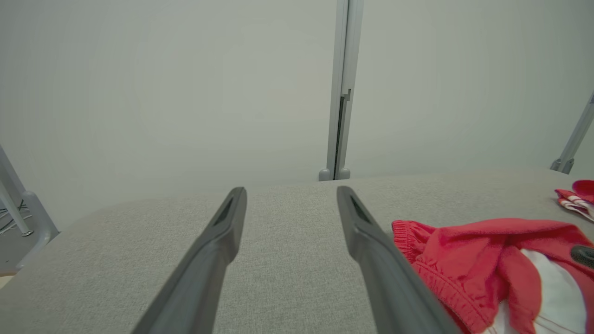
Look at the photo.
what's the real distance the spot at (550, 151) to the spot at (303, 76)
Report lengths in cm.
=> 108.5 cm
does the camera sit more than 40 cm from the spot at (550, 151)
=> yes
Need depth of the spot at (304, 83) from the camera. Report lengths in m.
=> 0.664 m
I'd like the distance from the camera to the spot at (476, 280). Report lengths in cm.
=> 18.7 cm
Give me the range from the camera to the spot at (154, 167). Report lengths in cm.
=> 71.2 cm
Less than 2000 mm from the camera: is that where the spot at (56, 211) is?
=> yes
